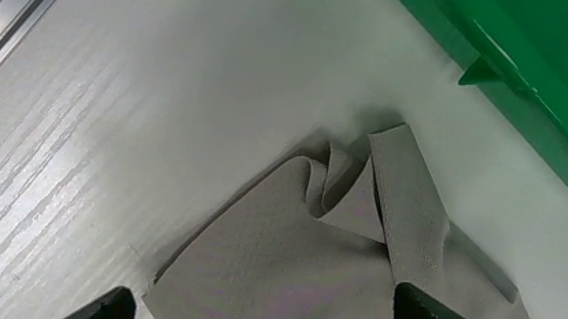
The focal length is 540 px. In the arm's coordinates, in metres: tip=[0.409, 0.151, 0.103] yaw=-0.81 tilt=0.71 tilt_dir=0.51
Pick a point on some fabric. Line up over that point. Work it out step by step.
Fabric: pixel (276, 301)
Going straight down, the gripper lands at: (219, 234)
Error right in the picture: about 0.025 m
Error up in the picture: about -0.032 m
Picture right, in the arm's axes = (cos(yaw), sin(yaw)) = (cos(-0.81), sin(-0.81)) = (0.689, -0.724)
Picture up, in the arm's axes = (-sin(yaw), cos(yaw)) = (0.724, 0.689)
Move = error right * picture right + error up * picture up = 0.025 * (0.689, -0.724) + (-0.032) * (0.724, 0.689) = (-0.006, -0.040) m
Target = tip + move = (0.409, 0.151) + (-0.006, -0.040) = (0.403, 0.111) m
Length of the move = sqrt((-0.006)^2 + (-0.040)^2) = 0.040 m
Lined up before the move (within 0.02 m)? 0.040 >= 0.02, so no
